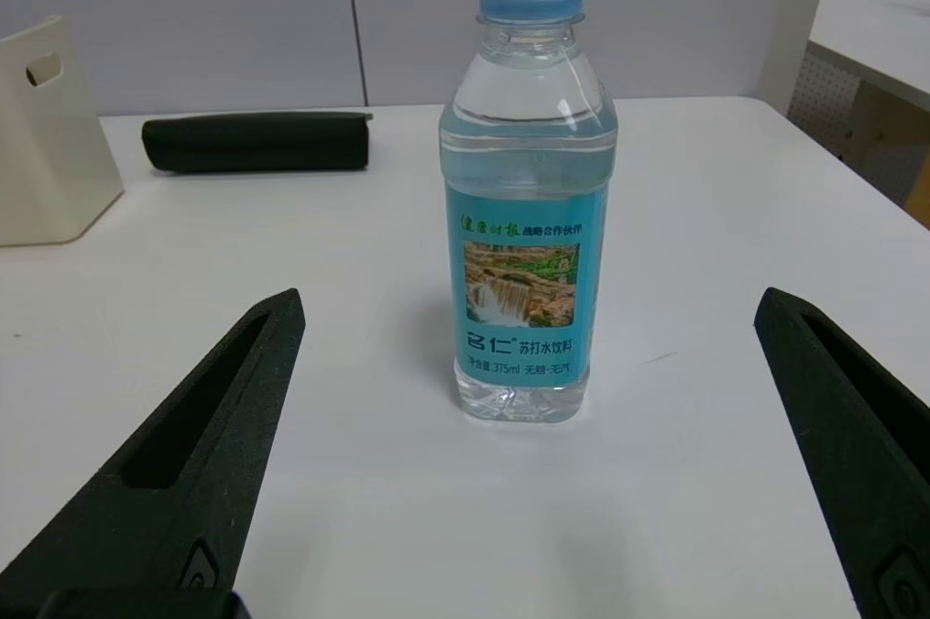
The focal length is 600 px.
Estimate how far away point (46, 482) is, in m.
0.24
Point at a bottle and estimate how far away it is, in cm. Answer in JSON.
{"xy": [530, 120], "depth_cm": 18.3}
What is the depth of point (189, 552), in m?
0.07
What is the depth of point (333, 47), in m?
0.58
